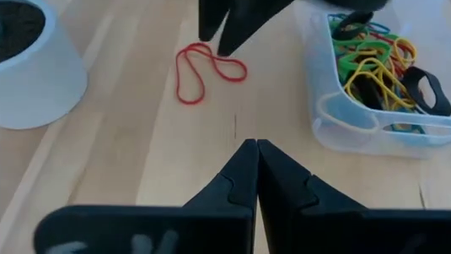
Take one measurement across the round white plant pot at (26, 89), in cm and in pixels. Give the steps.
Real size ≈ 10.9 cm
Edge pixels: (2, 126), (53, 12)
Apparent size = √((53 - 2)² + (126 - 12)²) = 125 px
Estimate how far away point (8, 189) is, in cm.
21.3
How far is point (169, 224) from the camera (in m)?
0.035
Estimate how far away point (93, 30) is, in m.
0.315
